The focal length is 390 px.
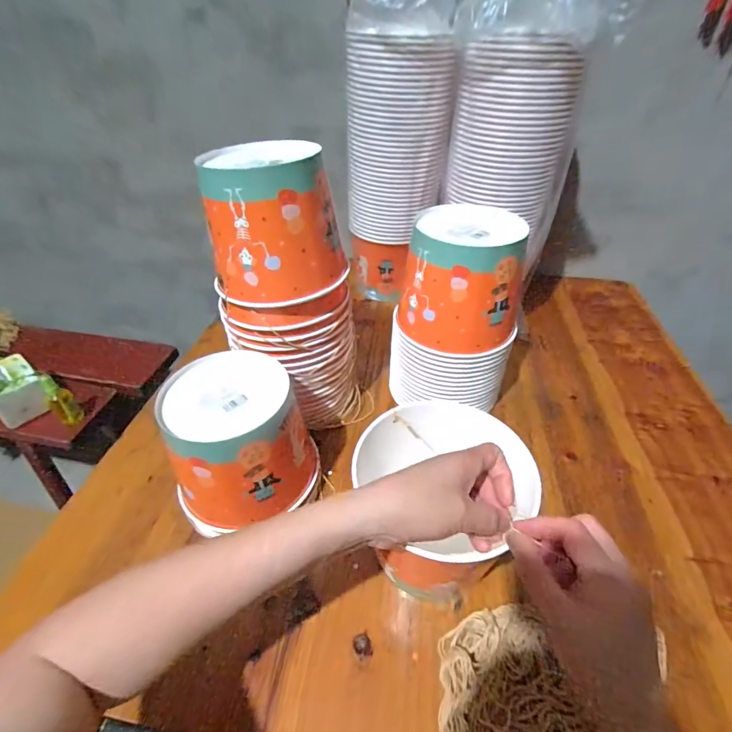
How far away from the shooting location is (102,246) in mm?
1118

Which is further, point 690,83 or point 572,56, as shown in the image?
point 690,83

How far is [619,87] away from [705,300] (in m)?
0.517

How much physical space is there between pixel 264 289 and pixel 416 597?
13.97 inches

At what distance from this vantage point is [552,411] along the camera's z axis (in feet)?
1.909

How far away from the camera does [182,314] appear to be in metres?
1.286

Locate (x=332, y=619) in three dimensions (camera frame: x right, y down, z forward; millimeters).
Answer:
(-33, 247, 384)

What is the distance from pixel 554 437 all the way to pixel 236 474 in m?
0.422

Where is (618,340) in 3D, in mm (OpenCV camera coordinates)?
(451, -46, 704)

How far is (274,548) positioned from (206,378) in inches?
8.72

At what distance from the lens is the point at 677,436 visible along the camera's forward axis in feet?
1.786

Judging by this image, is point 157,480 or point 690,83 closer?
point 157,480

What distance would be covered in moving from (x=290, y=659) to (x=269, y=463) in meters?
0.176

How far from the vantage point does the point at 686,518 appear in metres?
0.454

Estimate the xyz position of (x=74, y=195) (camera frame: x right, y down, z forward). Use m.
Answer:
(-0.744, -0.434, 1.006)

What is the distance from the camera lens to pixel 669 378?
629mm

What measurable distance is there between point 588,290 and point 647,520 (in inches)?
20.98

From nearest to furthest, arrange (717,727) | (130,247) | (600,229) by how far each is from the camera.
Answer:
(717,727) < (600,229) < (130,247)

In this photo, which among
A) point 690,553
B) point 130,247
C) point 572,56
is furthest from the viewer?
point 130,247

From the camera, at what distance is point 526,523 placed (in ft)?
0.987

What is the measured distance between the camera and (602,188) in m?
0.779

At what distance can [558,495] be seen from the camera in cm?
48.3

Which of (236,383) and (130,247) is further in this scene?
(130,247)
